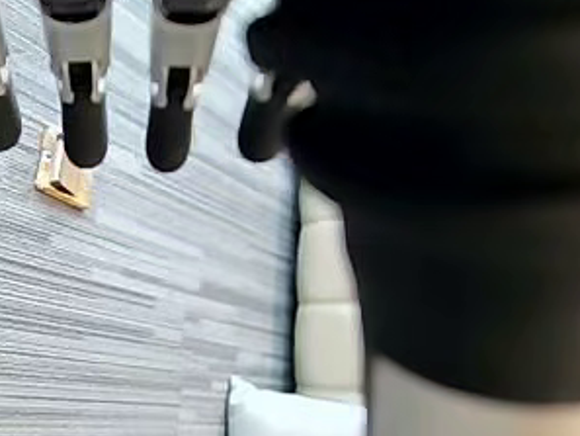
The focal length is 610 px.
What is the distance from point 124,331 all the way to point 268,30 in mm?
905

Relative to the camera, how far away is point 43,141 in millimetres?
793

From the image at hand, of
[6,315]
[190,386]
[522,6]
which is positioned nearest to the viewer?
[522,6]

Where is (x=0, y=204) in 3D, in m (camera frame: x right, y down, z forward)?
(-0.367, -0.019, 0.726)

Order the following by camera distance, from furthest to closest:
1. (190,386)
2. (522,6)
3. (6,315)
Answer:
(190,386) > (6,315) > (522,6)

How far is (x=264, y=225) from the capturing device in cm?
131.3

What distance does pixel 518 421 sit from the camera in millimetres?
57

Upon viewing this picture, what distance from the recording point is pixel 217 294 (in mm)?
1147

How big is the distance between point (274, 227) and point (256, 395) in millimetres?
365

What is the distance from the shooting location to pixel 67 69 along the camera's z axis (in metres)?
0.153

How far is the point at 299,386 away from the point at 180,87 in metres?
1.323

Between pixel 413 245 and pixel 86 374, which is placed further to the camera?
pixel 86 374

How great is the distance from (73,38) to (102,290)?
2.573 ft

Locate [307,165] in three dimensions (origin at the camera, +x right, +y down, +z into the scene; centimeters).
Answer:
(0.2, -0.6, 6.7)

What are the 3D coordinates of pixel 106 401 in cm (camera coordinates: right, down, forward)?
(-27.6, 27.8, 87.1)

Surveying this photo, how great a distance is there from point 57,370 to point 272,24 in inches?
32.52

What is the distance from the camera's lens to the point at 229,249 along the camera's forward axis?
46.82 inches

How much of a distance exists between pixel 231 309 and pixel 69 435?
1.464ft

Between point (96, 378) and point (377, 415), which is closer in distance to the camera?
point (377, 415)

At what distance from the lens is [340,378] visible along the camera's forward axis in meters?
1.379

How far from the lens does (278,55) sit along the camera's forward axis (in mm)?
68

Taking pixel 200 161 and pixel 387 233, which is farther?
pixel 200 161

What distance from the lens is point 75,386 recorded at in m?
0.817
